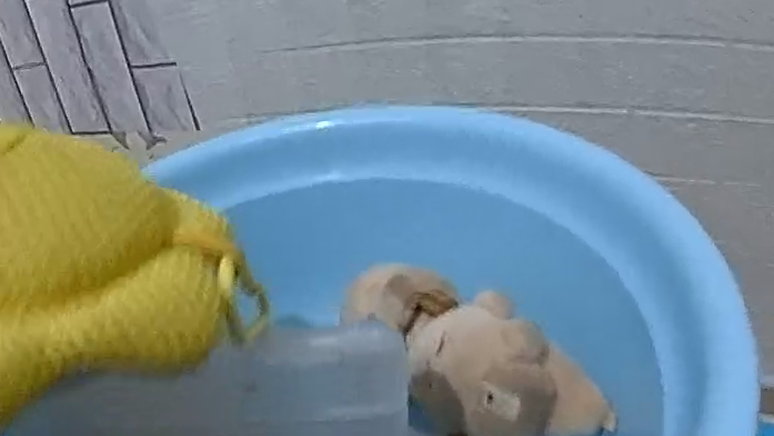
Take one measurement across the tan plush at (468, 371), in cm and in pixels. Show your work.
Physical size ≈ 4.2 cm
Edges: (428, 414), (519, 319)
Size in pixels = √((519 − 428)² + (414 − 319)²) = 132 px
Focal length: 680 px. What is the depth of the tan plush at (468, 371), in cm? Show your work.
Distance from the camera = focal length × physical size / size in pixels = 680 × 4.2 / 132 = 21.6 cm
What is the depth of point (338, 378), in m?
0.17
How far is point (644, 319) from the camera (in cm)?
18.7
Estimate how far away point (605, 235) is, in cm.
20.9
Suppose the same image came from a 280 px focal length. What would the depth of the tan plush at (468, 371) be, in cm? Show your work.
Distance from the camera = focal length × physical size / size in pixels = 280 × 4.2 / 132 = 8.9 cm
